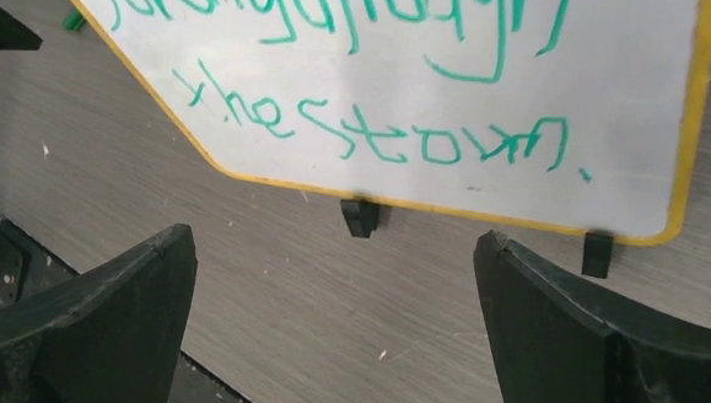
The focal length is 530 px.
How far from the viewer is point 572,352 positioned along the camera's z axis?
90mm

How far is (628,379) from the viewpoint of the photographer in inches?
2.85

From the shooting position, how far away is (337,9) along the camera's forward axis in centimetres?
21.3

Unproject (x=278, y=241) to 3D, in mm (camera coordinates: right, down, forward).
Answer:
(-59, 30, 408)

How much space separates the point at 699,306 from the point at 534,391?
0.723 feet

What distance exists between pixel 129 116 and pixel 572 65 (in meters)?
0.410

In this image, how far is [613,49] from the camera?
17.9 cm

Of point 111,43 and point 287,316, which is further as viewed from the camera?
point 287,316

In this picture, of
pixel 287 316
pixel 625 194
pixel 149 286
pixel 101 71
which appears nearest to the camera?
pixel 149 286

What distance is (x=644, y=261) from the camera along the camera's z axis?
28.7cm

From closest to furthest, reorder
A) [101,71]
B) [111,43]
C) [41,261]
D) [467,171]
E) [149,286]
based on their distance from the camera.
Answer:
1. [149,286]
2. [467,171]
3. [111,43]
4. [101,71]
5. [41,261]

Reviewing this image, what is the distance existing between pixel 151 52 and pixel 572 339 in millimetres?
280

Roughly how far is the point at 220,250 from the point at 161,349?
32.3 centimetres

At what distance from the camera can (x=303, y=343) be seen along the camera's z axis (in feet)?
1.322

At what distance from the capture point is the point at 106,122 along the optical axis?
1.641 ft

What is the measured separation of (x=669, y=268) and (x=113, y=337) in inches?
10.97

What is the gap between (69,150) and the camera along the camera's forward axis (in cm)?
53.2

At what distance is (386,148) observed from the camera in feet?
0.927

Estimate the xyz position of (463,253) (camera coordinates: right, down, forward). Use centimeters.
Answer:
(6.7, 3.2, 33.6)

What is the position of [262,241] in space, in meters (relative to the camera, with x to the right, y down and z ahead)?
(-0.073, 0.031, 0.415)

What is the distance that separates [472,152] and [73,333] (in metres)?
0.206

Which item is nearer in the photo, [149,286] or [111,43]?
[149,286]

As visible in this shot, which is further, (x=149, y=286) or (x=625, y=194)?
(x=625, y=194)
